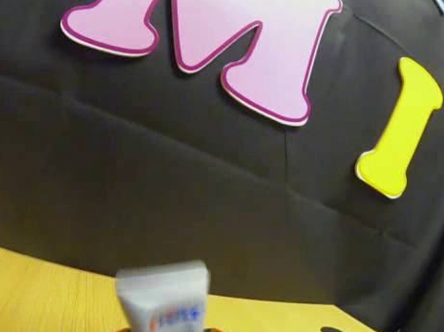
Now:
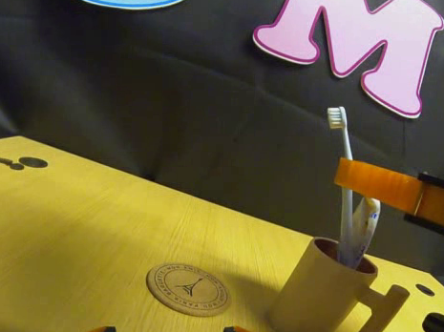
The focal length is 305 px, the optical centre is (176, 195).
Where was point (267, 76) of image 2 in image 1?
[84, 79]
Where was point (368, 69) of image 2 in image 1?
[231, 60]
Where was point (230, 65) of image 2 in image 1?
[29, 66]
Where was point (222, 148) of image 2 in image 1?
[25, 185]
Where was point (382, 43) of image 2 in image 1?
[254, 25]
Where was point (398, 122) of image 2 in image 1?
[277, 133]
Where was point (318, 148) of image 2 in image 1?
[164, 176]
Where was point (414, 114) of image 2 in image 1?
[300, 119]
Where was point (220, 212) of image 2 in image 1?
[31, 274]
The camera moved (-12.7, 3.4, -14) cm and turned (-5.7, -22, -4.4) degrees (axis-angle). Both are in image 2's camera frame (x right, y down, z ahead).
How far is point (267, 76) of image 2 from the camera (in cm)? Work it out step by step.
Same point in image 1: (84, 79)
Lens distortion: too large to triangulate
Depth by eye ≈ 46.0 cm
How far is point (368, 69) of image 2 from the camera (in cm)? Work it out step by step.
Same point in image 1: (231, 60)
Lens distortion: too large to triangulate
Depth by eye ≈ 41.5 cm
